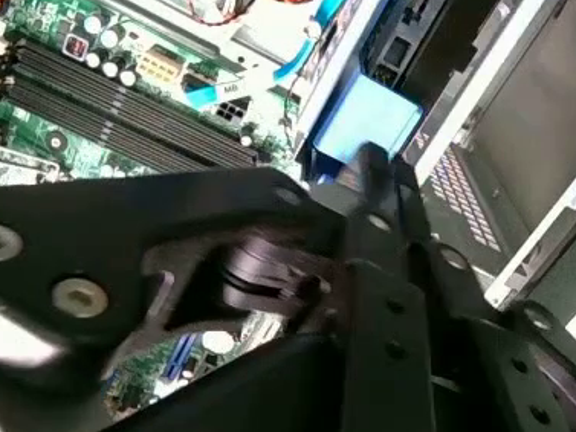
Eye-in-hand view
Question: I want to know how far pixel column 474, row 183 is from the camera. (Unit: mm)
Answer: roughly 279 mm

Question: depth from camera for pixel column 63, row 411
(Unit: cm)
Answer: roughly 7.1 cm

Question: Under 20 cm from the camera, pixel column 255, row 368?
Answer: yes

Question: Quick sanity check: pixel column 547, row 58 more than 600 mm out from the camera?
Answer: no

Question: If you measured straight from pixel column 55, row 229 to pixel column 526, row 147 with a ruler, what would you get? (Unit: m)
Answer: roughly 0.228 m

